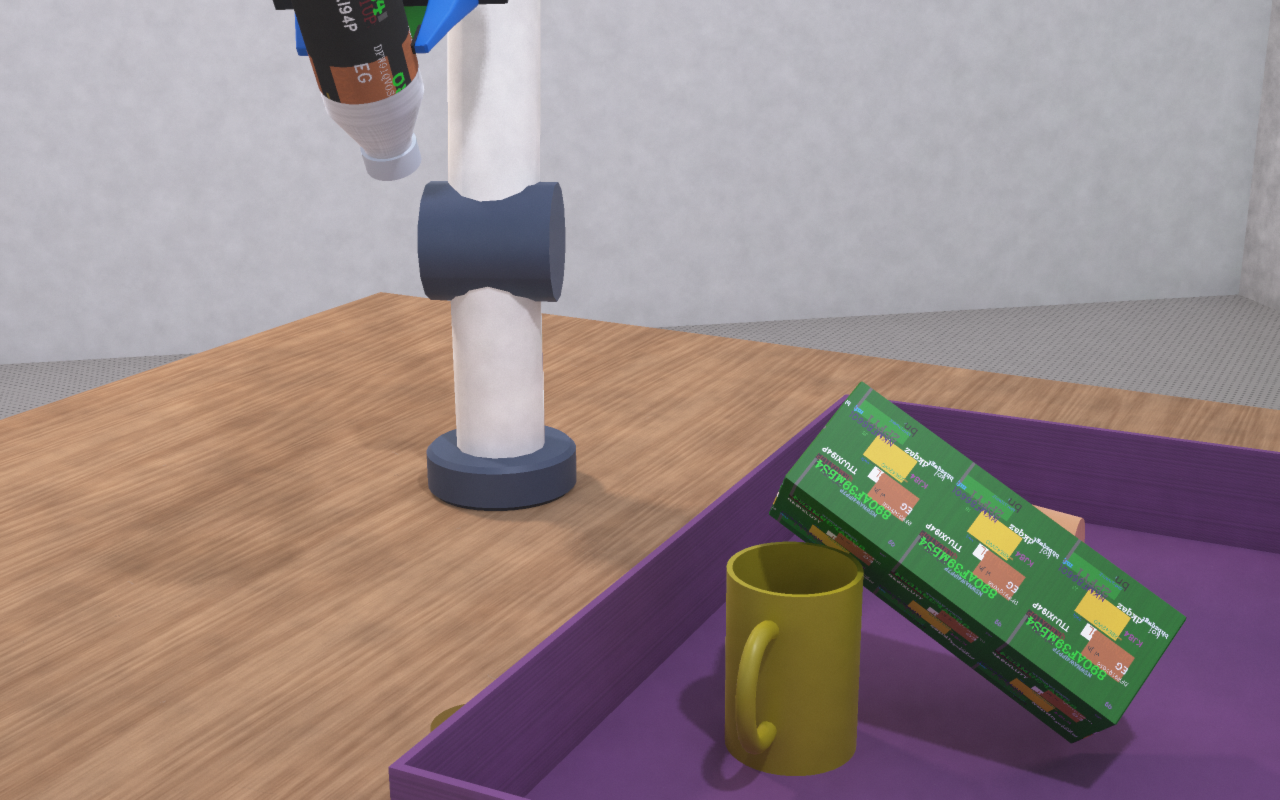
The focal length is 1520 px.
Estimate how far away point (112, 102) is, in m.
3.945
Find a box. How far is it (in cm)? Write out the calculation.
Location: (977, 566)
Edge pixels: (808, 447), (1139, 688)
Size in pixels = sqrt((1139 - 808)**2 + (688 - 447)**2) = 409 px
Physical size ~ 20.0 cm
Distance = focal length * physical size / size in pixels = 1520 * 20.0 / 409 = 74.3 cm
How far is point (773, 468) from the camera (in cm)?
103.2
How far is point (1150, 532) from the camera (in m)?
1.088
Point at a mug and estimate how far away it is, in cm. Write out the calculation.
Location: (792, 657)
Edge pixels: (792, 775), (795, 542)
Size in pixels = sqrt((795 - 792)**2 + (775 - 542)**2) = 233 px
Physical size ~ 12.2 cm
Distance = focal length * physical size / size in pixels = 1520 * 12.2 / 233 = 79.6 cm
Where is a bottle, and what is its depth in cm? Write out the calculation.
Location: (367, 77)
Edge pixels: (322, 95), (419, 70)
Size in pixels = sqrt((419 - 322)**2 + (95 - 70)**2) = 100 px
Physical size ~ 5.0 cm
Distance = focal length * physical size / size in pixels = 1520 * 5.0 / 100 = 76.0 cm
